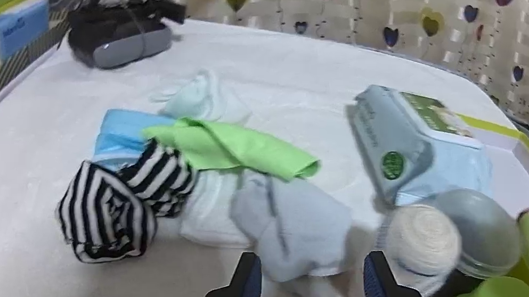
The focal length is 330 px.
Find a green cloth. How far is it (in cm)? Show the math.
Location: (209, 144)
Opposite edges: (228, 168), (234, 124)
Size in the image = sqrt((234 - 228)^2 + (168 - 124)^2) = 44 px
Physical size ≈ 2.8 cm
Distance = focal length * physical size / size in the image = 330 * 2.8 / 44 = 21.0 cm
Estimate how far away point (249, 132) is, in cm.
20.0
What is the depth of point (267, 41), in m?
0.48
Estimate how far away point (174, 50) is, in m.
0.41
